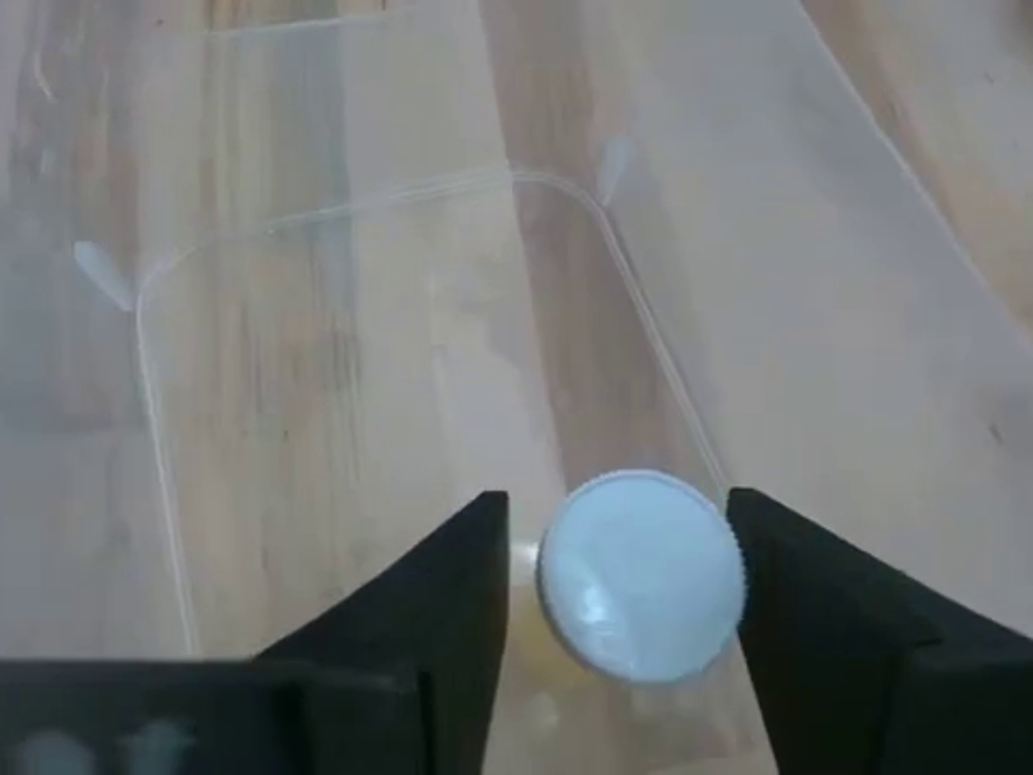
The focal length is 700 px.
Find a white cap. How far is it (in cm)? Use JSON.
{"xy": [640, 560], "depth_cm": 7.4}
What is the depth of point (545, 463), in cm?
16.2
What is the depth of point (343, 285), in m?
0.175
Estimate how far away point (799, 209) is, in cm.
20.2
